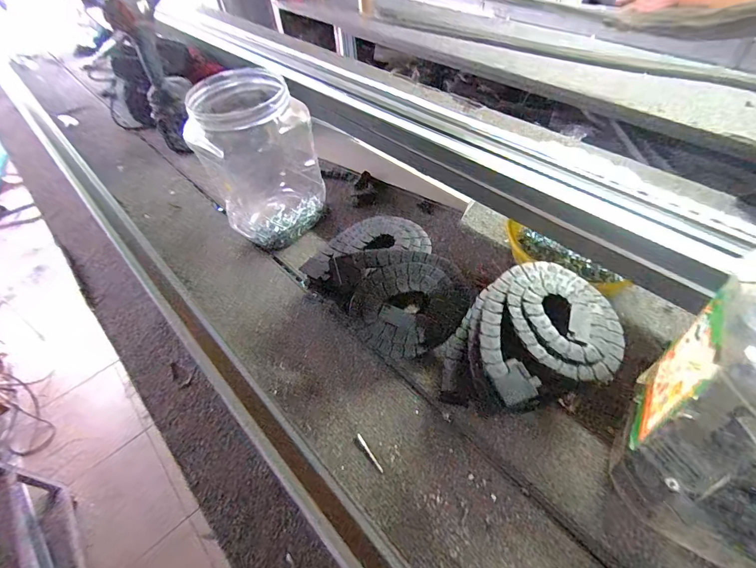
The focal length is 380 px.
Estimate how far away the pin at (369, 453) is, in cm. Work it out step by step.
Edges: (356, 434), (382, 474)
Actual span ~ 5.3 cm
Span in the image = sqrt((382 - 356)**2 + (474 - 434)**2) = 48 px
Depth = focal length * actual span / span in the image = 380 * 5.3 / 48 = 42.0 cm
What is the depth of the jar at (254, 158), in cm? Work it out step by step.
Edges: (217, 73), (304, 234)
Actual span ~ 28.9 cm
Span in the image = sqrt((304 - 217)**2 + (234 - 73)**2) = 183 px
Depth = focal length * actual span / span in the image = 380 * 28.9 / 183 = 60.0 cm
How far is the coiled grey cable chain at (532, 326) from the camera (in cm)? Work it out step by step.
Edges: (442, 347), (626, 347)
Actual span ~ 20.7 cm
Span in the image = 626 - 442 = 184 px
Depth = focal length * actual span / span in the image = 380 * 20.7 / 184 = 42.8 cm
